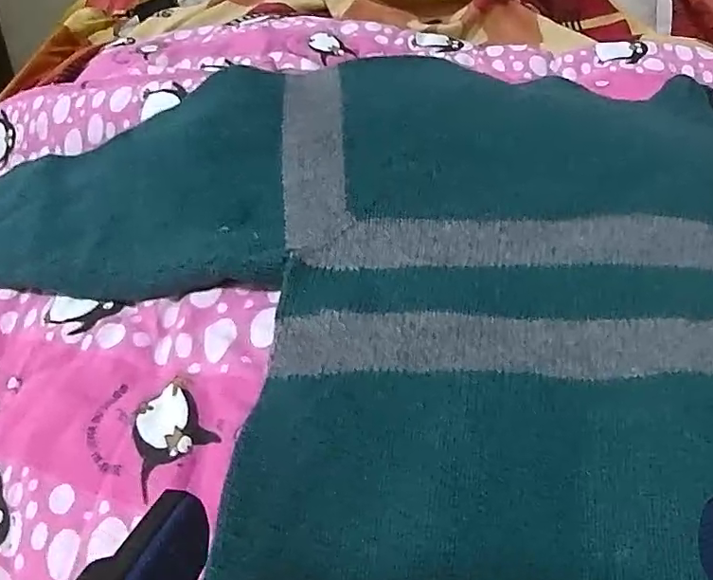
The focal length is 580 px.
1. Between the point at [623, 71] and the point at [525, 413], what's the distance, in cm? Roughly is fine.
39 centimetres
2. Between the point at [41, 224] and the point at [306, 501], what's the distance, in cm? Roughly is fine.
26 centimetres
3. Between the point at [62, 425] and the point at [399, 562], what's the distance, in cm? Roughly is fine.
17 centimetres
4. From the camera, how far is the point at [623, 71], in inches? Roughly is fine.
18 inches
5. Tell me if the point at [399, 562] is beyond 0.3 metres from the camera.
no
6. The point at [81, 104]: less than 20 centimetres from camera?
no
